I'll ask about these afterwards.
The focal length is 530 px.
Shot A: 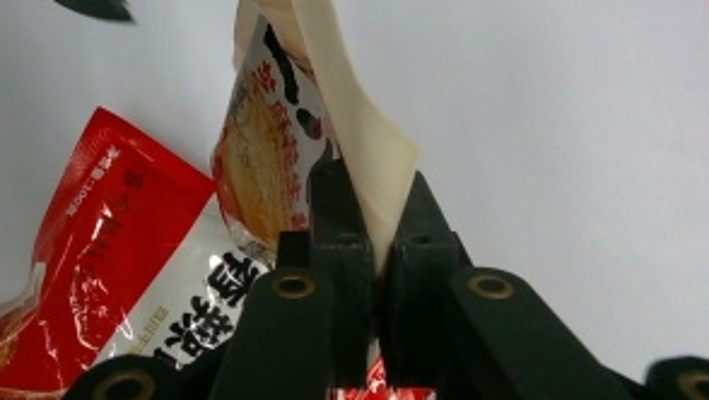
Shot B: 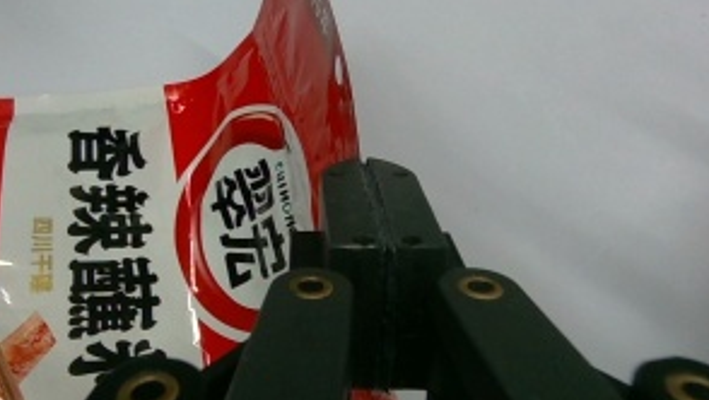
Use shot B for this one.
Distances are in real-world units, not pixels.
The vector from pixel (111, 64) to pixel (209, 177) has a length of 8cm.
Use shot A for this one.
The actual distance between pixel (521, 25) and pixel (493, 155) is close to 9cm.
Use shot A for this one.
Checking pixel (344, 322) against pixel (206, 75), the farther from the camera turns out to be pixel (206, 75).
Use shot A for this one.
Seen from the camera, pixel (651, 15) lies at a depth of 36cm.
